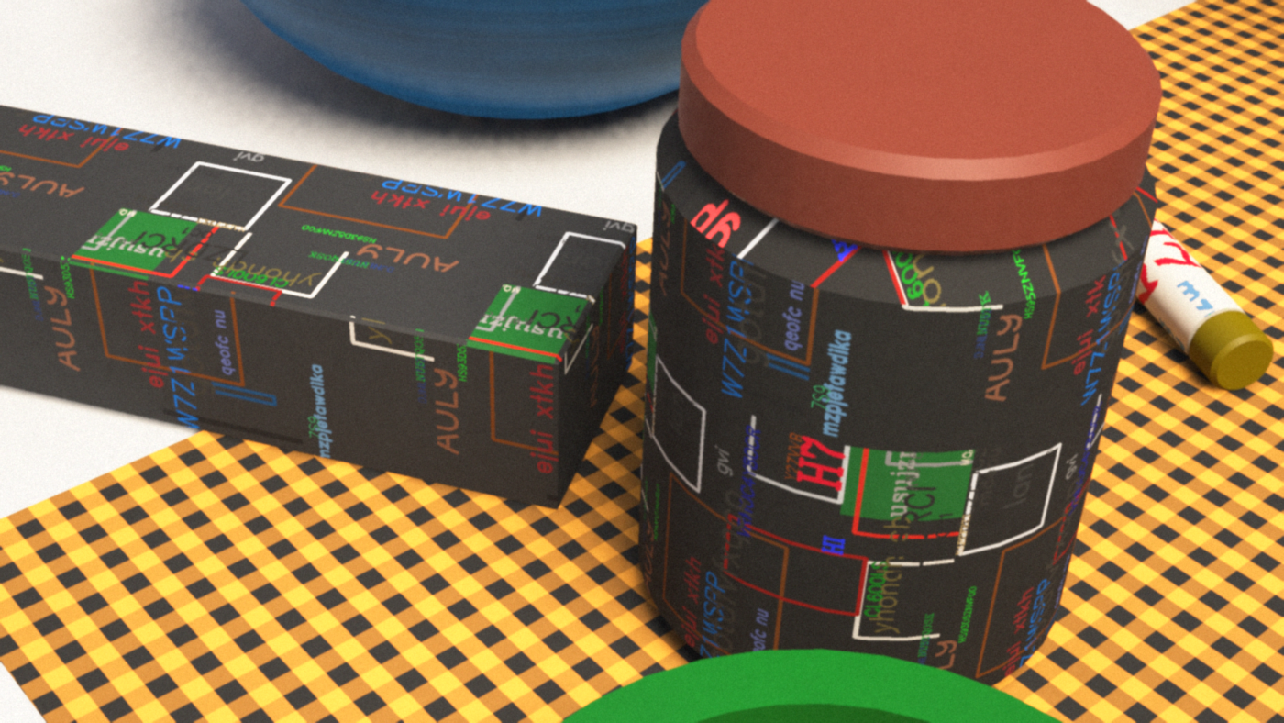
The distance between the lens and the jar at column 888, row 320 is 9.4 inches.
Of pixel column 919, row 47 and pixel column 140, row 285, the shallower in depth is pixel column 919, row 47.
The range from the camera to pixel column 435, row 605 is 12.2 inches.
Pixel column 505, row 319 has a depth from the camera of 12.5 inches.
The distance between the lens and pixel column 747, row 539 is 10.7 inches.
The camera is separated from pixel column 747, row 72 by 9.7 inches.
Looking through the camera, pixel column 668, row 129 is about 10.7 inches away.
